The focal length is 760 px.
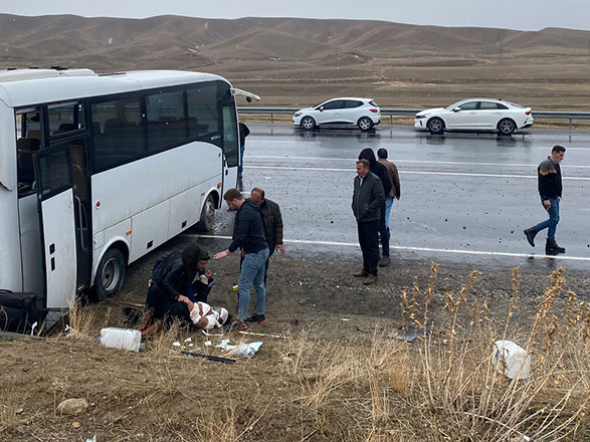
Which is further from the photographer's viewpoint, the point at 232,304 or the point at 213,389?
the point at 232,304

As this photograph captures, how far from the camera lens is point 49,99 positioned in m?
9.03

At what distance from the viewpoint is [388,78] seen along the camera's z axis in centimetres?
6782

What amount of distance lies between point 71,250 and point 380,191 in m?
4.29

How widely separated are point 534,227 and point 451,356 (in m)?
8.19

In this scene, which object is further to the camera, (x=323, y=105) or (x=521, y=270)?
(x=323, y=105)

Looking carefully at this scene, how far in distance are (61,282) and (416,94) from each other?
1785 inches

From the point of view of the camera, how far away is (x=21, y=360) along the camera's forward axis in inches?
266

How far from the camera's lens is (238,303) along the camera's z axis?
9432 millimetres

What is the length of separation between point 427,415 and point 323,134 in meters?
25.0

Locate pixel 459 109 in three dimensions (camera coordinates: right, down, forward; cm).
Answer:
(638, -430, 2965)

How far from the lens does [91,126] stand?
387 inches

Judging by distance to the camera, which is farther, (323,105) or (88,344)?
(323,105)

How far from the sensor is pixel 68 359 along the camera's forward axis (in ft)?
22.6

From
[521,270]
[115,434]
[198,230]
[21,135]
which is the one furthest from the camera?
[198,230]

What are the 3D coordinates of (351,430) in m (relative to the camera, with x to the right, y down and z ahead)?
(0.39, 1.47, 5.37)

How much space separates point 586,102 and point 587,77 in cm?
2307

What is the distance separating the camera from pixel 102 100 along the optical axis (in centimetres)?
1014

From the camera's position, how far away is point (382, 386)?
6151 millimetres

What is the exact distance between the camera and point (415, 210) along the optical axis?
51.8ft

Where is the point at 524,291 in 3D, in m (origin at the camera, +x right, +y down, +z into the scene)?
(3.17, 0.98, 10.61)

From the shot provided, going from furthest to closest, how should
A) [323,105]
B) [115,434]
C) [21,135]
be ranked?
[323,105], [21,135], [115,434]

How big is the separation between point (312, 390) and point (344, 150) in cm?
1924
